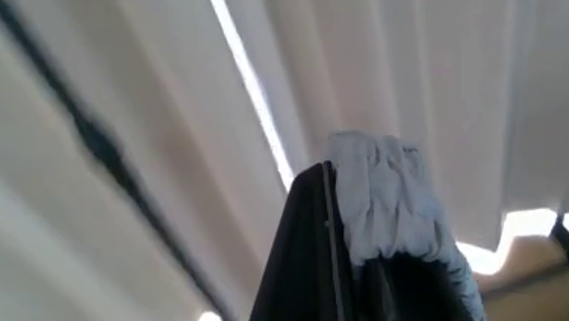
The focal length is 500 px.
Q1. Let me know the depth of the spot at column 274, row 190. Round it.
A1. Approximately 86 cm

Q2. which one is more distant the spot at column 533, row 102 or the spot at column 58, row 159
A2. The spot at column 533, row 102

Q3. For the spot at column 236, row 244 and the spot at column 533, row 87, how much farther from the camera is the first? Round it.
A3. Approximately 16 cm

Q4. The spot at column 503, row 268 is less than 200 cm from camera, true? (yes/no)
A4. Yes

